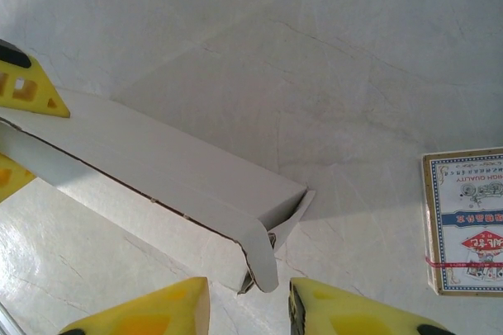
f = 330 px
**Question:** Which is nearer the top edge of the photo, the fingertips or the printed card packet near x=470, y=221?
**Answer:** The printed card packet near x=470, y=221

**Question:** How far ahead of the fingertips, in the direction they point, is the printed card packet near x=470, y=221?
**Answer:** Roughly 94 millimetres

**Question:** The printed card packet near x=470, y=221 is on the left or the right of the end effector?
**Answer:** Right

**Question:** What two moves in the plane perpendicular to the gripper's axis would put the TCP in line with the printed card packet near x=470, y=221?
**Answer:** 135 millimetres right and 40 millimetres down

